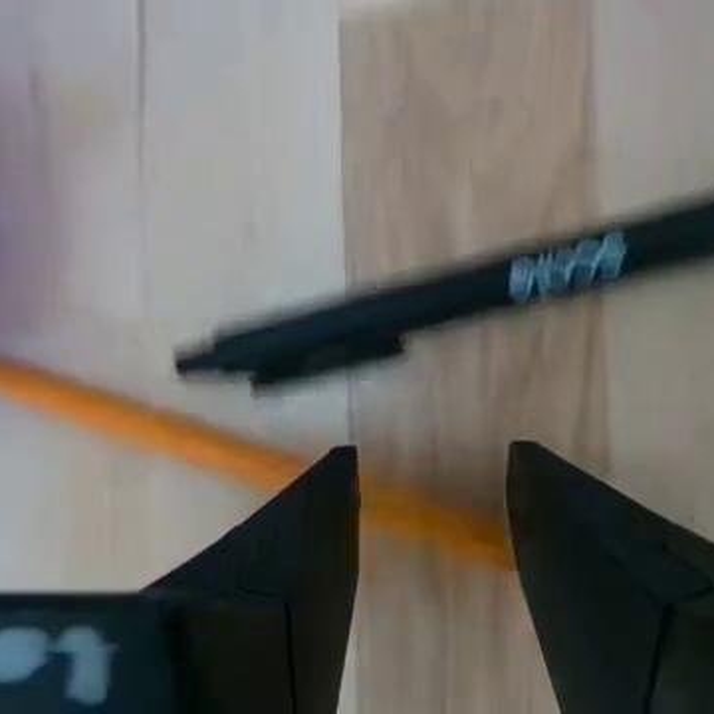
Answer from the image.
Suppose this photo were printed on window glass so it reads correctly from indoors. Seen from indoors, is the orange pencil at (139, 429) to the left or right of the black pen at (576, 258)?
left
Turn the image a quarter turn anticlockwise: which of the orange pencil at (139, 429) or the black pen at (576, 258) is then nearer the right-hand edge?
the orange pencil
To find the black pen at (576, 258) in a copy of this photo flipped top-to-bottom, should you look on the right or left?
right
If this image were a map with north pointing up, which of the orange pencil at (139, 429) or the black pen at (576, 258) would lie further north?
the black pen
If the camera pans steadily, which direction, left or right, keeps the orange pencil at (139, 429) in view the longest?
left
